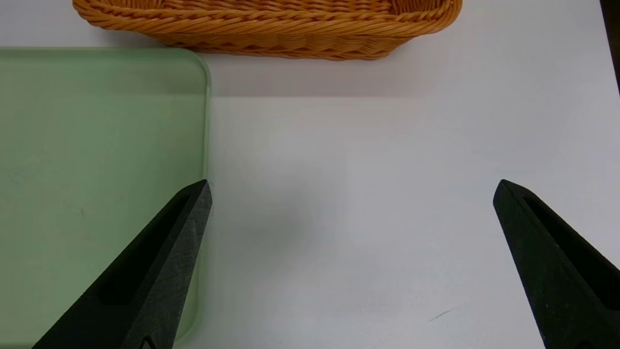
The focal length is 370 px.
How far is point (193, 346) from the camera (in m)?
0.302
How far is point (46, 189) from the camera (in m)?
0.325
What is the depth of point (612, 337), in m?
0.063
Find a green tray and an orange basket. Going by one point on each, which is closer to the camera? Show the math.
Green tray: pixel (80, 130), depth ≈ 34.0 cm
Orange basket: pixel (317, 29), depth ≈ 28.1 cm
Comparison: 28.1 < 34.0
Closer: orange basket
